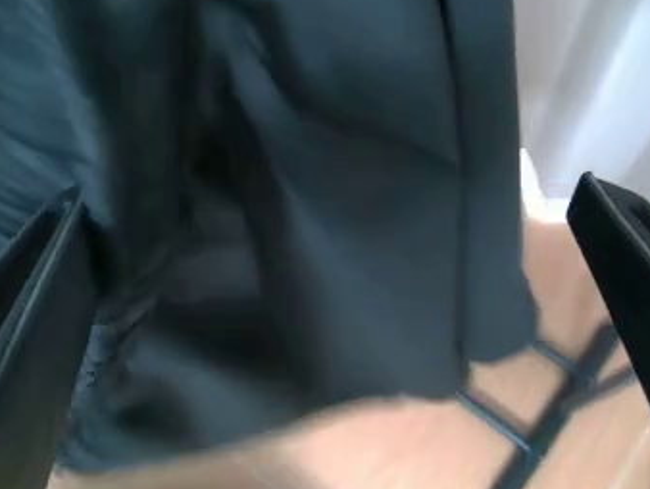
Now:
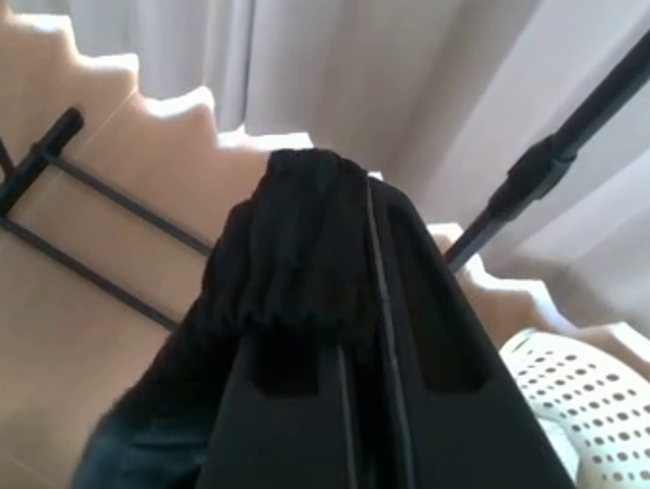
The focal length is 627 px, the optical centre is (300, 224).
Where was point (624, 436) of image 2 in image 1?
out of view
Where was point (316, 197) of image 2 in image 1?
on the gripper
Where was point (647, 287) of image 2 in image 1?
out of view
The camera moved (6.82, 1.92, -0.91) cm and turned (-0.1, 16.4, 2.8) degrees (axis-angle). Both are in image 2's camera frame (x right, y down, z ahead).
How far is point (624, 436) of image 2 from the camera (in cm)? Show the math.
Match in image 1: out of view, so can't triangulate
Depth by eye: about 104.0 cm
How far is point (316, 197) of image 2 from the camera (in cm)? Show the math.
Match in image 1: it moves with the camera, so can't triangulate
Depth by eye: about 10.2 cm
